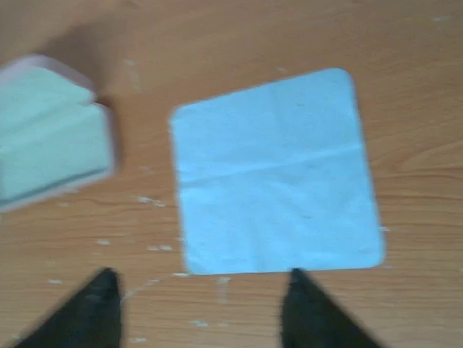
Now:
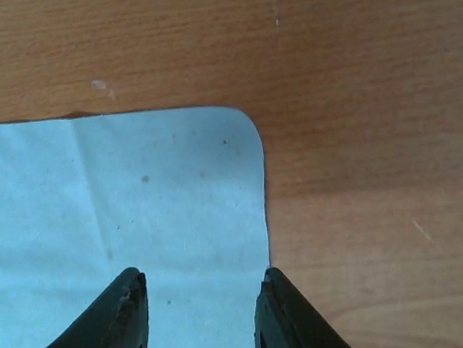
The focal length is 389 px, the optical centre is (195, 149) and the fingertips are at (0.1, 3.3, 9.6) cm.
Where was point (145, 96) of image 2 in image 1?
[300, 70]
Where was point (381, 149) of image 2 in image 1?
[407, 74]
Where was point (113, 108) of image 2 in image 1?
[286, 77]
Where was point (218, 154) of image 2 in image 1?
[333, 88]
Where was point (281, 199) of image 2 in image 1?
[365, 104]
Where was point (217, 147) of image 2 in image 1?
[332, 85]
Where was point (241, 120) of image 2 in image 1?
[342, 72]
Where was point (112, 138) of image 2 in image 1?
[286, 89]
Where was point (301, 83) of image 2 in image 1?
[366, 54]
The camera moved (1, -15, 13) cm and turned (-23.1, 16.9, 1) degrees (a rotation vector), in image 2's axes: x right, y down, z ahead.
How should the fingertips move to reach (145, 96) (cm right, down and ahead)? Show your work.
Same point in image 1: (300, 70)
Lens distortion: small
Without the rotation = (300, 70) rotated by (23.1, -16.9, -1) degrees = (186, -114)
Parallax in y = -114 - 96 = -210 px
Pixels from centre = -114 - 149 = -263 px
Depth = (focal length * move down - pixels from centre * move ahead) / parallax = (389 * (-15) - (-263) * 13) / (-210) = (-5835 - (-3419)) / (-210) = -2416 / (-210) = 11.5 cm
Right of the camera = (x - centre x) * depth / focal length = (145 - 195) * 11.5 / 389 = -1.5 cm
Down from the camera = (y - centre y) * depth / focal length = (96 - 149) * 11.5 / 389 = -1.6 cm
Offset = (right, down, depth) - fingertips = (-1.5, -1.6, 11.5) - (0.1, 3.3, 9.6) = (-1.6, -4.9, 1.9) cm
Between the fingers? no
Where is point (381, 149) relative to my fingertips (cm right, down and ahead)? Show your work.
Same point in image 1: (407, 74)
Lens distortion: small
Without the rotation = (407, 74) rotated by (23.1, -16.9, -1) degrees = (294, -96)
Parallax in y = -96 - 149 = -245 px
Pixels from centre = -96 - 149 = -245 px
Depth = (focal length * move down - pixels from centre * move ahead) / parallax = (389 * (-15) - (-245) * 13) / (-245) = (-5835 - (-3185)) / (-245) = -2650 / (-245) = 10.8 cm
Right of the camera = (x - centre x) * depth / focal length = (381 - 195) * 10.8 / 389 = 5.2 cm
Down from the camera = (y - centre y) * depth / focal length = (149 - 149) * 10.8 / 389 = 0.0 cm
Offset = (right, down, depth) - fingertips = (5.2, 0.0, 10.8) - (0.1, 3.3, 9.6) = (5.1, -3.3, 1.2) cm
Between the fingers? no
